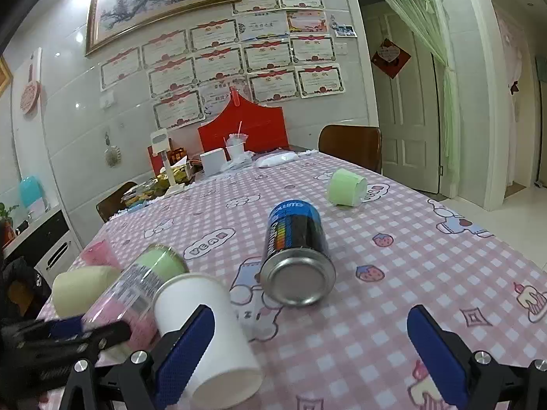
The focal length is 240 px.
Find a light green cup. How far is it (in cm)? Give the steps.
Position in the image: (347, 188)
Opposite edges: (340, 205), (354, 172)
Size in the image = sqrt((354 - 340)**2 + (205 - 172)**2) = 36 px
Real size ~ 5.7 cm
Depth = focal length * real size / size in the image = 240 * 5.7 / 36 = 38.0 cm
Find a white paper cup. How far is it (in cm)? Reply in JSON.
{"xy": [228, 350], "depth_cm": 13.0}
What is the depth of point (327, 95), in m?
1.244
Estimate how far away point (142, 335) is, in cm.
16.5
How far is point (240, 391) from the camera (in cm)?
13.4
